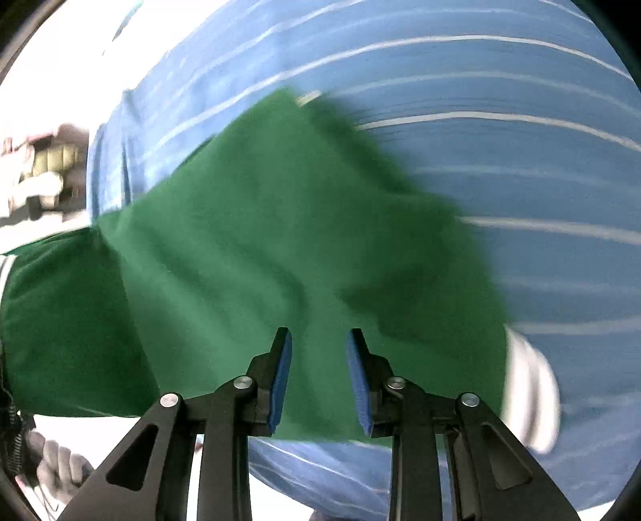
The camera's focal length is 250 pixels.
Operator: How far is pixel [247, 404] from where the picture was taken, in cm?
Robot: 6.7
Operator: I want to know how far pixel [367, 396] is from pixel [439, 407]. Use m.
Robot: 0.023
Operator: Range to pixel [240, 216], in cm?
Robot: 14.3
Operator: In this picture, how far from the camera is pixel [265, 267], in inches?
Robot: 5.6
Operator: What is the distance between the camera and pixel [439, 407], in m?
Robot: 0.061
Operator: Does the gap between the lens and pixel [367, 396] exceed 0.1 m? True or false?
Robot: False
